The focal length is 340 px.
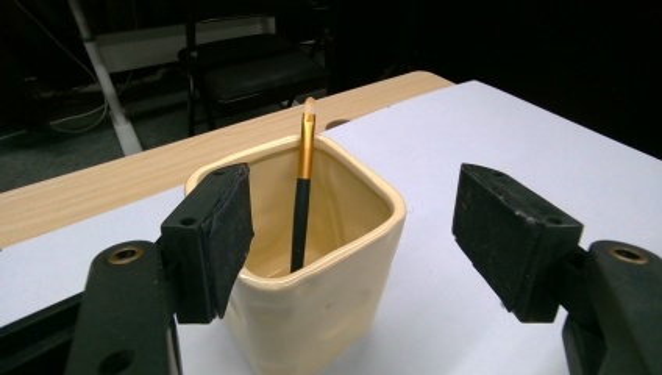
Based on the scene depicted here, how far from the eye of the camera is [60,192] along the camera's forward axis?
0.327m

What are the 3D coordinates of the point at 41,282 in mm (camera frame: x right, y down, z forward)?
(-201, 66, 233)

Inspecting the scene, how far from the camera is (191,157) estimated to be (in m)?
0.379

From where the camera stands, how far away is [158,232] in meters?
0.272

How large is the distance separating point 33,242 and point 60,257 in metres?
0.030

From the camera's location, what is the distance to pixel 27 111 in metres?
1.314

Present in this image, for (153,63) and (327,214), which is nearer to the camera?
(327,214)

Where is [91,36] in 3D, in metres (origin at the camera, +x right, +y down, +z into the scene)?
(-0.868, -0.546, 1.217)

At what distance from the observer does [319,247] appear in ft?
0.775

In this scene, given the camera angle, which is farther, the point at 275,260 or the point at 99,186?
the point at 99,186

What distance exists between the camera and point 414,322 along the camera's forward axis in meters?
0.226

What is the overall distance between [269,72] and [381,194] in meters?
0.950

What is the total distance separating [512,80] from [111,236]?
1.182 meters

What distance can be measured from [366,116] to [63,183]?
0.333 m

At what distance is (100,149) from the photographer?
55.60 inches

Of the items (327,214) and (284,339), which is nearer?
(284,339)

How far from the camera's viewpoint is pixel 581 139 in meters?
0.415

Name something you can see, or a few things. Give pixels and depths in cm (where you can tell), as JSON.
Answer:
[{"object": "thin brush", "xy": [302, 200], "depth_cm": 18.3}, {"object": "cream cup", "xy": [313, 258]}]
